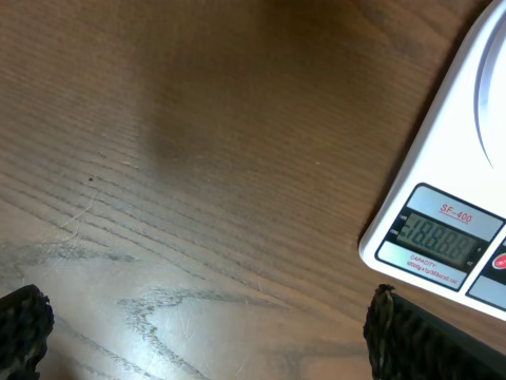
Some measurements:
Measure the sideways offset of the scale @ <454, 238> from the jaws. Measure in centimetres. No need to be exact.

I'd say 15 cm right.

What's the remaining forward stroke to the scale @ <454, 238> in centimetres? No need to be exact.

Still 11 cm.

